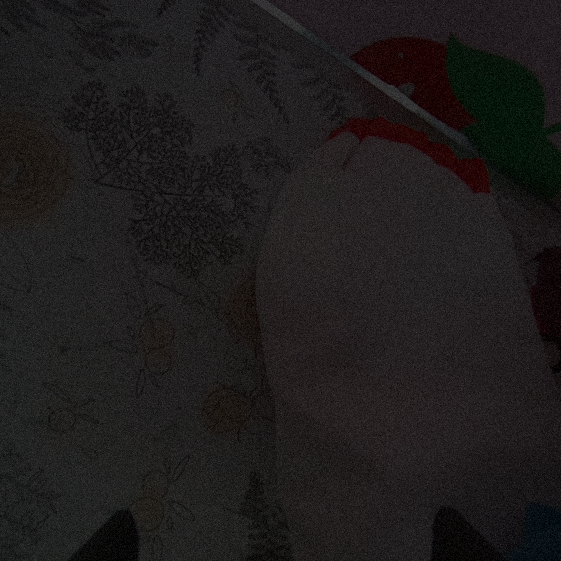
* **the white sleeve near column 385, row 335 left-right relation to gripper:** right
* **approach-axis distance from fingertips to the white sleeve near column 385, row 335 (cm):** 6.1
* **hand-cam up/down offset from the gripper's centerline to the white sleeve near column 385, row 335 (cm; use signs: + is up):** +1.8
